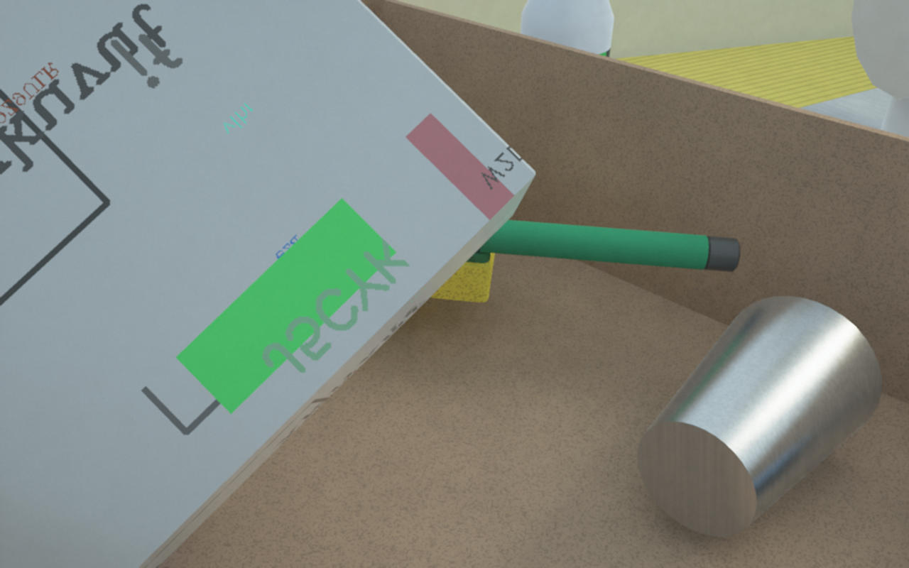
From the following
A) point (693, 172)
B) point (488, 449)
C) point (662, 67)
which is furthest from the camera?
point (662, 67)

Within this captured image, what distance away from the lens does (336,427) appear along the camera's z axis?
0.367 meters

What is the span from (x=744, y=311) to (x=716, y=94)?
10.5cm

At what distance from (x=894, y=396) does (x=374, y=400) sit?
0.777 ft

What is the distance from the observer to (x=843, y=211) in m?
0.376

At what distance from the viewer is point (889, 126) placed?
20.22 inches

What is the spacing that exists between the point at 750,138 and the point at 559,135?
10.9 cm

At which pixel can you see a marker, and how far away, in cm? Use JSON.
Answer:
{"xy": [615, 246], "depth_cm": 37.0}

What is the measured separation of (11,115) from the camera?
229 millimetres

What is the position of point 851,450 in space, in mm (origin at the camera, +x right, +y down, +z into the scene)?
(167, 70, 363)

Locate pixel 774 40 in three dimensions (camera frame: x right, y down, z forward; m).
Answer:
(1.492, -1.135, 4.013)

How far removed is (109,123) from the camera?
0.230 m

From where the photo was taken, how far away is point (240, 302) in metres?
0.226

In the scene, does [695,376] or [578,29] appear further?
[578,29]

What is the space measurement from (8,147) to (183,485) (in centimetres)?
10.1

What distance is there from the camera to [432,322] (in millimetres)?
435

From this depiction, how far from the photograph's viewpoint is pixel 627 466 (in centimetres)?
35.1

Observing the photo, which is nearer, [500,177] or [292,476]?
[500,177]
